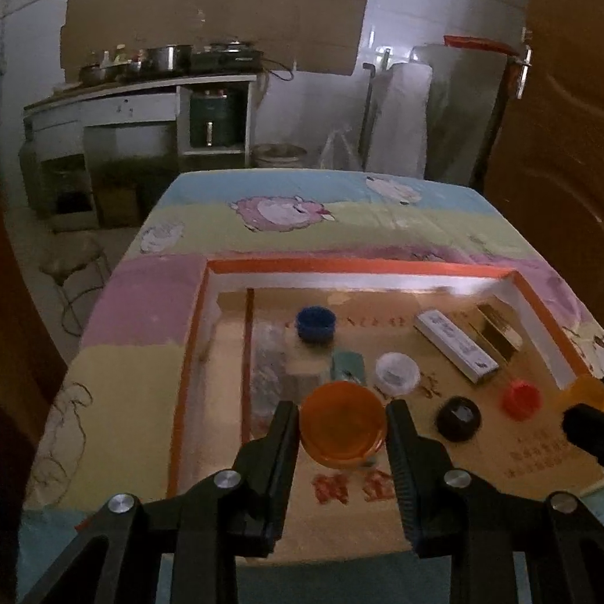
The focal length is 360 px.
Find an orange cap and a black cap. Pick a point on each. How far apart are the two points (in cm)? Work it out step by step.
Orange cap: pixel (342, 427), depth ≈ 11.4 cm
Black cap: pixel (458, 418), depth ≈ 21.5 cm
Gap in the image plane ≈ 8.0 cm
Depth gap = 21.5 - 11.4 = 10.1 cm
Distance = √(gap in the image plane² + depth gap²) = √(8.0² + 10.1²) = 12.9 cm
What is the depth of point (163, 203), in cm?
42.7
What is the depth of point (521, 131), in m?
0.853
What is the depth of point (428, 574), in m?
0.152
